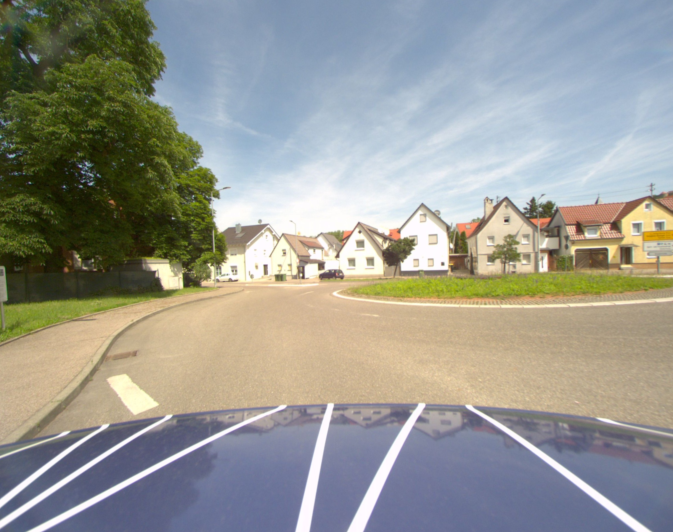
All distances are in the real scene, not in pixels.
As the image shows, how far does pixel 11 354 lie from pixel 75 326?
3144 millimetres

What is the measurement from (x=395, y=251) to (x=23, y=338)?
88.9ft

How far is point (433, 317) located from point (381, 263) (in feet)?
95.3

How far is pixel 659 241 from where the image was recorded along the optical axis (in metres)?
20.4

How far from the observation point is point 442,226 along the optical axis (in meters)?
33.3

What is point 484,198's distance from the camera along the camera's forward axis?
35.2 meters

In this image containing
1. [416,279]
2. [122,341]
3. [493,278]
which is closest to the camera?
[122,341]

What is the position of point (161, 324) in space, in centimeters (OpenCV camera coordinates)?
(-586, 196, 887)

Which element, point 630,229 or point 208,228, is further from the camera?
point 630,229

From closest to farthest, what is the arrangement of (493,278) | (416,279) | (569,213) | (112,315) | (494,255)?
(112,315) → (493,278) → (416,279) → (494,255) → (569,213)

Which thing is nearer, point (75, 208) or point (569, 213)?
point (75, 208)

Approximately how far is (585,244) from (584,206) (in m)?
5.15

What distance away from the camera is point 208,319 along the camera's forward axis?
940 cm

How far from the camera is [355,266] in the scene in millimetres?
37504

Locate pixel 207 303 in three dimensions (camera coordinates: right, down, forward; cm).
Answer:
(-689, 202, 1426)

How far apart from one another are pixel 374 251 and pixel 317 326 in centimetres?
2989

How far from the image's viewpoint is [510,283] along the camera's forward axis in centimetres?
1154

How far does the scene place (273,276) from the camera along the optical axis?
4256 cm

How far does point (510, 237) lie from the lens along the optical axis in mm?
27387

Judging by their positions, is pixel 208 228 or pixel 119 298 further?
pixel 208 228

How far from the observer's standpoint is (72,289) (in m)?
14.0

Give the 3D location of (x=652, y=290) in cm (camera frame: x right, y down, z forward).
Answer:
(975, 76, 851)

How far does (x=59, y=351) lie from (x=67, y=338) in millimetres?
1513
